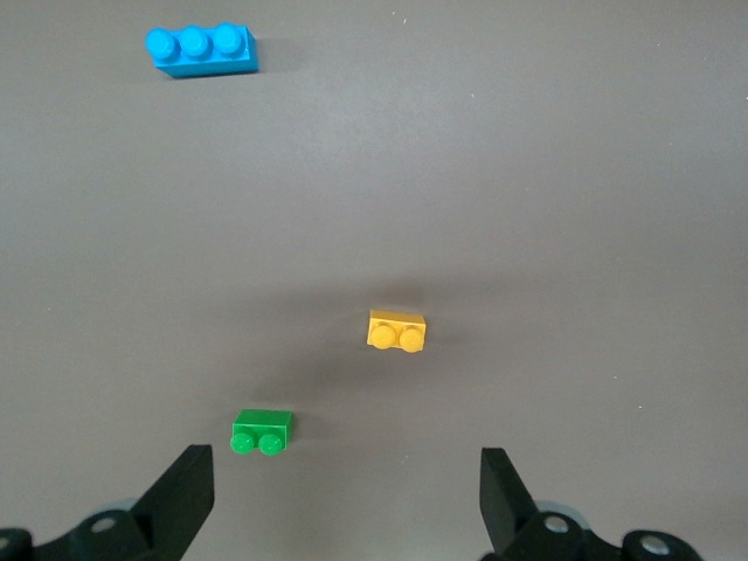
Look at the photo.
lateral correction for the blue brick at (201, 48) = left
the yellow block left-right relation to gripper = right
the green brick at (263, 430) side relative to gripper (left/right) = left
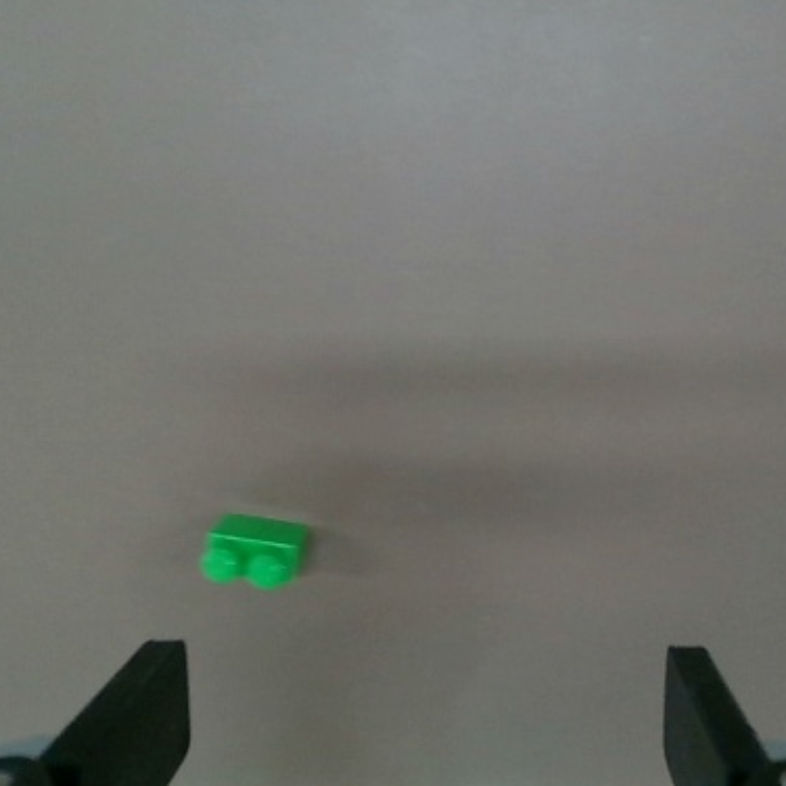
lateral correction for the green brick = left
